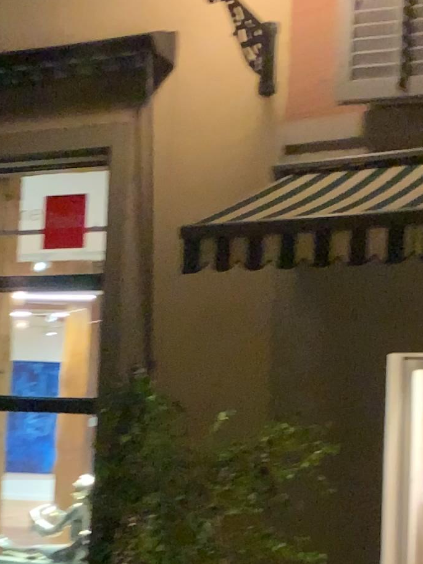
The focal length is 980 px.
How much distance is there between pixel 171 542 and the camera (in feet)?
14.6

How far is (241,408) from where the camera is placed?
185 inches

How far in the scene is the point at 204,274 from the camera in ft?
15.4

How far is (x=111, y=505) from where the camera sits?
4735 mm

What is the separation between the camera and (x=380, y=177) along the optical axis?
4.73 metres

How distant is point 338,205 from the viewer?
14.3ft

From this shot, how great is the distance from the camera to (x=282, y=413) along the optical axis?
15.2ft

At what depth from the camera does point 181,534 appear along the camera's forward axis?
4444mm

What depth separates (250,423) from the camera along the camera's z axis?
4676 mm
